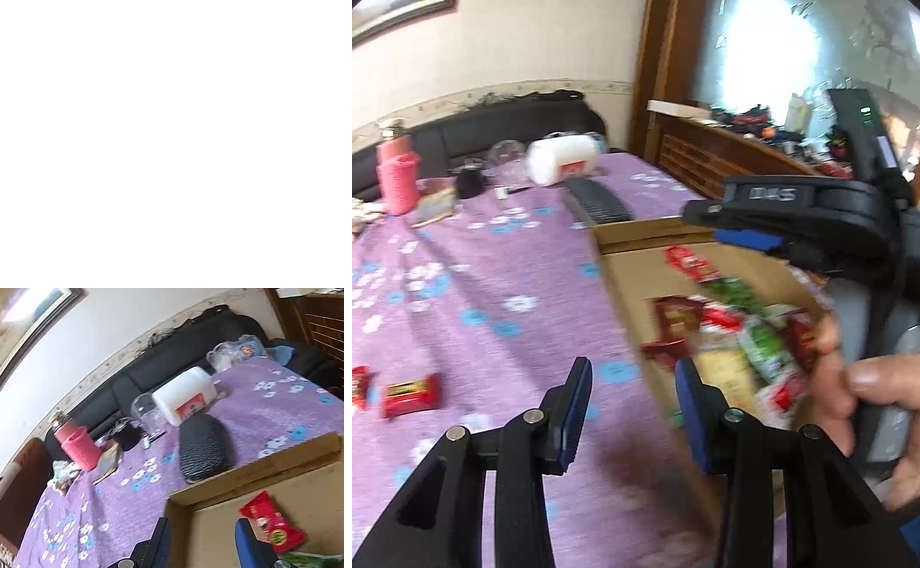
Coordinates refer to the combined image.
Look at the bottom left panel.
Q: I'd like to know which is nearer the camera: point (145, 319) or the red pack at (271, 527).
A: The red pack at (271, 527)
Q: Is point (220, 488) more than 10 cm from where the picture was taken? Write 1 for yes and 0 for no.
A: 1
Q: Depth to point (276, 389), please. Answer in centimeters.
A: ~34.3 cm
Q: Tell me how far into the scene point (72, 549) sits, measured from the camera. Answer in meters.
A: ~0.331 m
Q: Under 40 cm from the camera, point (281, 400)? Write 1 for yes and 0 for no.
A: 1
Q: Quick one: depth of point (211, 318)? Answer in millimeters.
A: ~1307 mm
